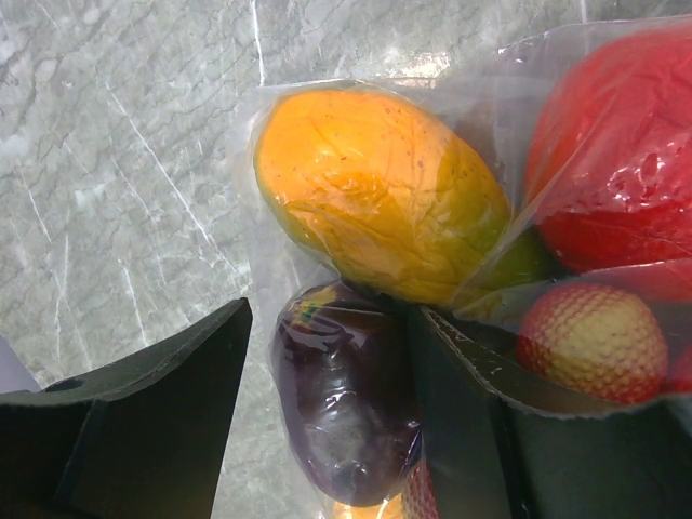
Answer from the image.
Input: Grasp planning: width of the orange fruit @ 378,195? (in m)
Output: Around 0.053 metres across.
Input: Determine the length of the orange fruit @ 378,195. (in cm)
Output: 8.2 centimetres, roughly.
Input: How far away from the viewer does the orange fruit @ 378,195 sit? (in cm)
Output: Its depth is about 12.3 centimetres.
